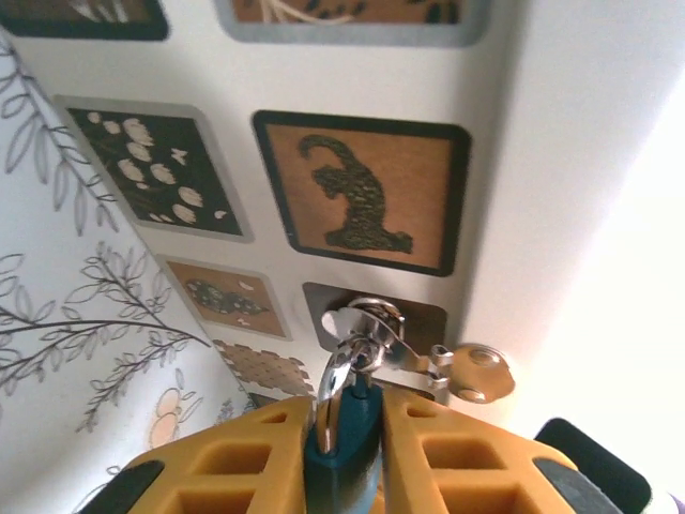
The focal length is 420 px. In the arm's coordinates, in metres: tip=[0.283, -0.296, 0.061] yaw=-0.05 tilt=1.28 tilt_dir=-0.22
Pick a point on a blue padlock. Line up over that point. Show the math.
Blue padlock: at (345, 434)
Spot straight below the gripper: (163, 367)
Gap right in the picture ≈ -0.014 m (measured in the arm's xy plane; from this camera angle, the point appears right of the landing spot)
Gap up in the picture ≈ 0.014 m (measured in the arm's xy plane; from this camera angle, the point appears below the landing spot)
Picture right, in the arm's axes = (cos(yaw), sin(yaw)) = (cos(-0.05), sin(-0.05)) = (0.999, -0.050)
Picture up, in the arm's axes = (-sin(yaw), cos(yaw)) = (0.050, 0.999)
Move = gap right · picture right + gap up · picture up = -0.014 · (0.999, -0.050) + 0.014 · (0.050, 0.999) = (-0.013, 0.015) m
New position = tip + move = (0.283, -0.296) + (-0.013, 0.015) = (0.270, -0.281) m
Length of the move = √((-0.013)² + 0.015²) = 0.01985 m
Lined up before moving (within 0.02 m)? 0.01985 < 0.02, so yes
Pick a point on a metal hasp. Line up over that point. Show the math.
Metal hasp: at (369, 321)
Spot straight below the gripper: (163, 367)
Gap right in the picture ≈ 0.004 m
Gap up in the picture ≈ 0.025 m
Picture right, in the arm's axes = (cos(yaw), sin(yaw)) = (cos(-0.05), sin(-0.05)) = (0.999, -0.050)
Picture up, in the arm's axes = (-sin(yaw), cos(yaw)) = (0.050, 0.999)
Move = gap right · picture right + gap up · picture up = 0.004 · (0.999, -0.050) + 0.025 · (0.050, 0.999) = (0.005, 0.025) m
New position = tip + move = (0.283, -0.296) + (0.005, 0.025) = (0.288, -0.271) m
Length of the move = √(0.005² + 0.025²) = 0.025 m
Lined up before moving (within 0.02 m)? 0.025 ≥ 0.02, so no
